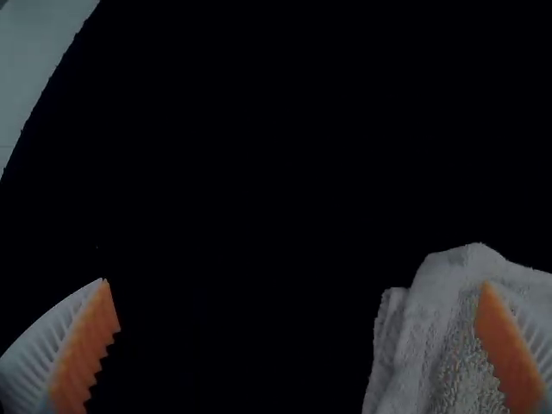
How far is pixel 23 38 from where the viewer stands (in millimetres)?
382

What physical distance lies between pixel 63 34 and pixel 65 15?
47 millimetres

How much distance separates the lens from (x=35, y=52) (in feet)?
1.184

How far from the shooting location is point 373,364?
0.628ft

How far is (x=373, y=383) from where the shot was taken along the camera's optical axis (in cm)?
18.6

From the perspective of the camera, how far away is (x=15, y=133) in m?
0.294

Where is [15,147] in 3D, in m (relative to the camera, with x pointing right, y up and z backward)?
(-0.198, 0.047, -0.269)

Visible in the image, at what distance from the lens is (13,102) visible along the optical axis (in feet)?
1.041

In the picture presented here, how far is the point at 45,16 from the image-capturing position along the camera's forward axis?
0.406m

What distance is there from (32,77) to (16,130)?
7.2cm

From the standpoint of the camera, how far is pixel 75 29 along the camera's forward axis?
0.377 m

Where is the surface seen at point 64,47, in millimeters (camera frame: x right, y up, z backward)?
(-218, 154, -359)

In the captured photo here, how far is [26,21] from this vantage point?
1.331 ft

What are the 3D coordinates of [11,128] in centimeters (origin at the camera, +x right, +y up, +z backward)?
(-22.6, 6.8, -29.8)

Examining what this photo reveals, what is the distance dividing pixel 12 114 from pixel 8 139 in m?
0.031

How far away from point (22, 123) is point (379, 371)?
30.4 cm
